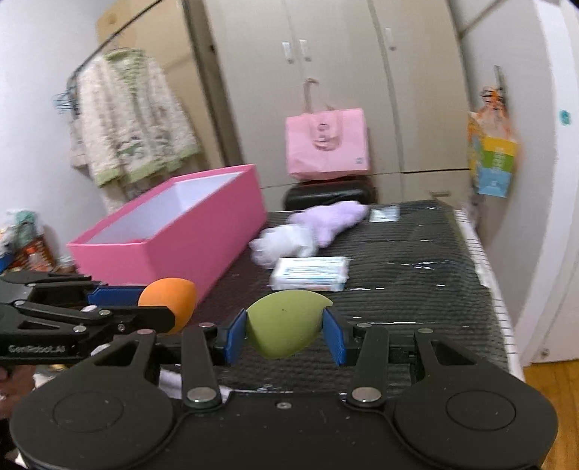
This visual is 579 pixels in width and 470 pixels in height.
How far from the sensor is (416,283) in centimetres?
28.2

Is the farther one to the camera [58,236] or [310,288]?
[58,236]

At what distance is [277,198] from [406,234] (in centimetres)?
98.9

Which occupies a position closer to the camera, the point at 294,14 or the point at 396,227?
the point at 396,227

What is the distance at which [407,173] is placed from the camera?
3.721 feet

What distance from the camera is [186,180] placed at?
544 mm

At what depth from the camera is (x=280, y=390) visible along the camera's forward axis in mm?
200

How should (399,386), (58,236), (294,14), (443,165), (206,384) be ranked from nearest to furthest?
(206,384) → (399,386) → (294,14) → (443,165) → (58,236)

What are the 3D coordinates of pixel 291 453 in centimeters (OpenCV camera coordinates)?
(0.1, 3.9, 3.8)

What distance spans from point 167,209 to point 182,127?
867 mm

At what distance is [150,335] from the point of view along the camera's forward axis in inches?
3.30

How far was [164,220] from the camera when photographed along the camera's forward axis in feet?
1.755

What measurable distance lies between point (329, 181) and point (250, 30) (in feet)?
2.519

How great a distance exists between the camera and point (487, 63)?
661mm

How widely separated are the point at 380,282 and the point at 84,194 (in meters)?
1.747

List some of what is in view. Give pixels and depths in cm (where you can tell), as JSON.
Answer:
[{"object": "small packet", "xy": [385, 214], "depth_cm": 43.5}, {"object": "pink bag", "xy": [327, 144], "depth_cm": 103.6}, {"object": "olive-green sponge", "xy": [284, 325], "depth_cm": 13.5}, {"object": "orange sponge", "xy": [171, 301], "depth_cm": 18.3}, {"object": "black suitcase", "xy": [329, 196]}]

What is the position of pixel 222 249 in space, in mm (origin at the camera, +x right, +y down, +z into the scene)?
(-95, 20, 386)

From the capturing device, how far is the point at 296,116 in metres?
1.080
